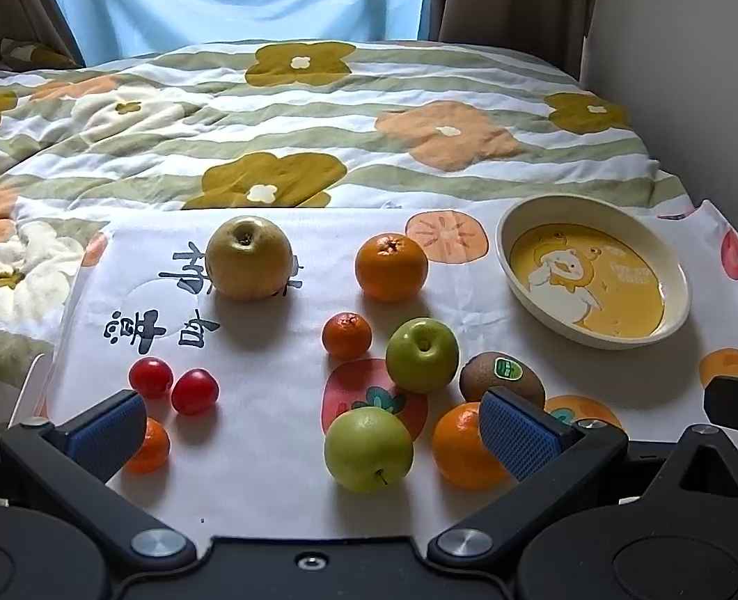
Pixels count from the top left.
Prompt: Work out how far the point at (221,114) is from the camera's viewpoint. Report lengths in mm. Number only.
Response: 1045

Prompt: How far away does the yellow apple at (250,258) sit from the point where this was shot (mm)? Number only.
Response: 396

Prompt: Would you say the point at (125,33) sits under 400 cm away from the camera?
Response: yes

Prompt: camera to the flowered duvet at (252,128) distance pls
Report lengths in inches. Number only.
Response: 39.3

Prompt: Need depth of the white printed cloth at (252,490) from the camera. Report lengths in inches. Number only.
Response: 12.4

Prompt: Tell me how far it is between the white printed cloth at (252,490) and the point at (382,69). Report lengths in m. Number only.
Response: 1.111

